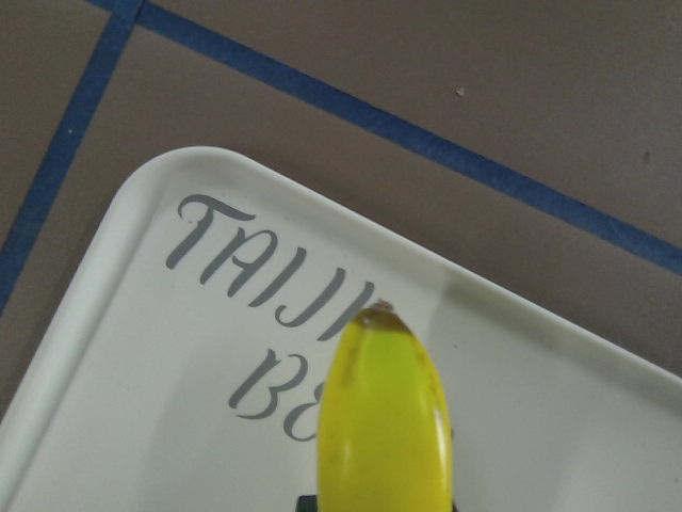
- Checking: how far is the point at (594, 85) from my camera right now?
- 19.5 centimeters
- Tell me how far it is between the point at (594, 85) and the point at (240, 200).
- 14.5 centimeters
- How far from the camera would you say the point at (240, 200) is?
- 18.4 centimeters
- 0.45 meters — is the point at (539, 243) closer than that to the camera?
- yes
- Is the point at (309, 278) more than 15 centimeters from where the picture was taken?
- yes
